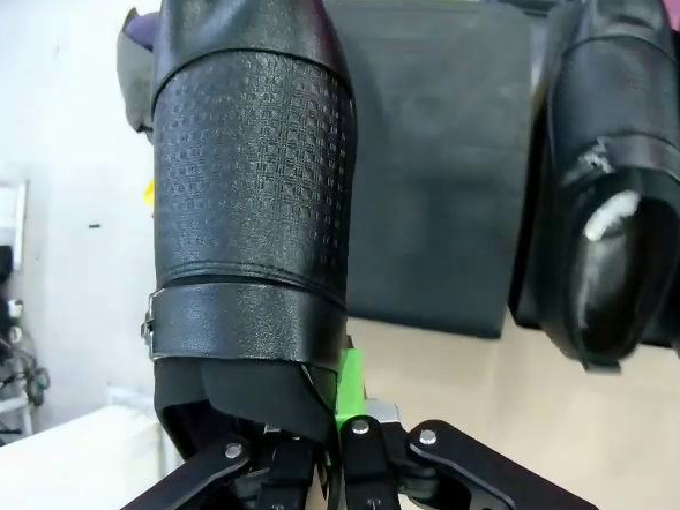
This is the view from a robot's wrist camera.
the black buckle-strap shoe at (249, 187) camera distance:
108 millimeters
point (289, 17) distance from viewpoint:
114 millimeters
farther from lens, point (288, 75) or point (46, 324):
point (46, 324)
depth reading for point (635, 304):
215 millimeters
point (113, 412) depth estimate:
1584 millimeters
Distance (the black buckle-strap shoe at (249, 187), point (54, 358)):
2327 millimeters
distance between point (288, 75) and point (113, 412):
1926 millimeters
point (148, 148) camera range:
1599 millimeters
